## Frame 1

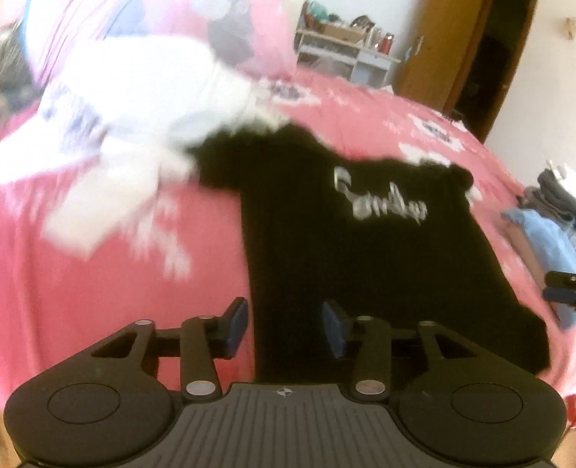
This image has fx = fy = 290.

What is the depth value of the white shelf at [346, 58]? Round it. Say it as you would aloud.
One hundred eighty-three centimetres
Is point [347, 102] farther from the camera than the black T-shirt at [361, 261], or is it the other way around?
Point [347, 102]
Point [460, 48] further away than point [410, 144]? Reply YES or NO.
YES
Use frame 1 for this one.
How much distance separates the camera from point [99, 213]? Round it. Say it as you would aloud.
Twenty-five centimetres
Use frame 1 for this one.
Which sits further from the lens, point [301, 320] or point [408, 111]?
Point [408, 111]
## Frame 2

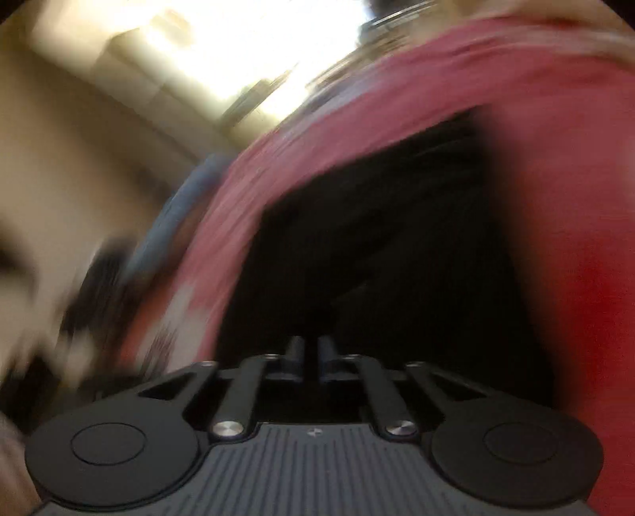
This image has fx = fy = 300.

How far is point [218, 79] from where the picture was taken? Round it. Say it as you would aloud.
One hundred seventy-seven centimetres
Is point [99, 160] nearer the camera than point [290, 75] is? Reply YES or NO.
YES
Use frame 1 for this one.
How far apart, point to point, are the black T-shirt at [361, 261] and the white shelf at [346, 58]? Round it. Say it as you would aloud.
Two hundred eight centimetres
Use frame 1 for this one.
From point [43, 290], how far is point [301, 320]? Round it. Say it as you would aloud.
Twenty-three centimetres
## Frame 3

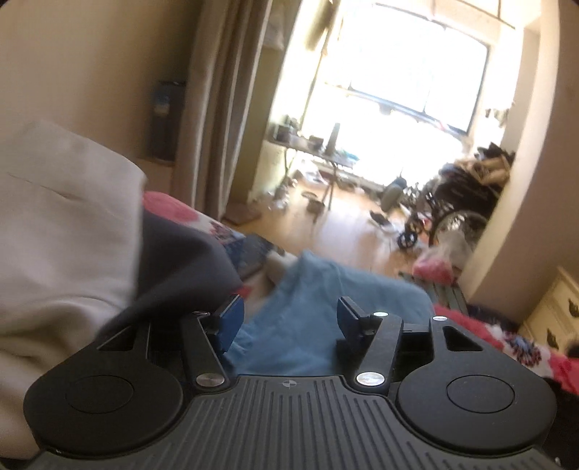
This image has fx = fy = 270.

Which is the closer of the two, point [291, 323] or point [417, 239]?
Point [291, 323]
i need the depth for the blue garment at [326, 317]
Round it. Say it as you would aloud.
Twenty-six centimetres
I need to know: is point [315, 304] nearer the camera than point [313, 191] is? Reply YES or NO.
YES
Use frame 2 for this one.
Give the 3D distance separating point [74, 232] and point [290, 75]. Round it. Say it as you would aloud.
Two hundred one centimetres
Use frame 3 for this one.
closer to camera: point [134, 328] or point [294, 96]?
Point [134, 328]
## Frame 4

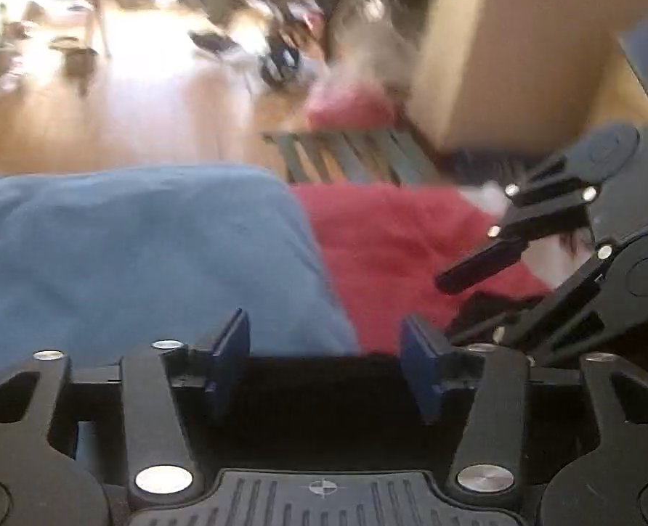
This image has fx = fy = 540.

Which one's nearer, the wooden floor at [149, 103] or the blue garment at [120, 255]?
The blue garment
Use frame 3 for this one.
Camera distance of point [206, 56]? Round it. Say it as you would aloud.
Eighty-eight centimetres
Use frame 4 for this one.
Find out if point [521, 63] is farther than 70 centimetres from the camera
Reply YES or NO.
YES
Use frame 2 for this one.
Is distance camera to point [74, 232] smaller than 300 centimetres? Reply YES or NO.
YES
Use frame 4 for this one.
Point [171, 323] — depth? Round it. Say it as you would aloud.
Twenty-three centimetres
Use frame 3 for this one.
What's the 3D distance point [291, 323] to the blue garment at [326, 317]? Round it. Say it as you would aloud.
Four centimetres
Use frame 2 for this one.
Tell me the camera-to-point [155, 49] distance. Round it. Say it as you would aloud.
One hundred thirty-nine centimetres
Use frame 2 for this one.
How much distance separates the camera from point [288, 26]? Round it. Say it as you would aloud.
One hundred seventy-seven centimetres
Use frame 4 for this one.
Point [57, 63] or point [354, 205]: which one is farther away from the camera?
Point [57, 63]
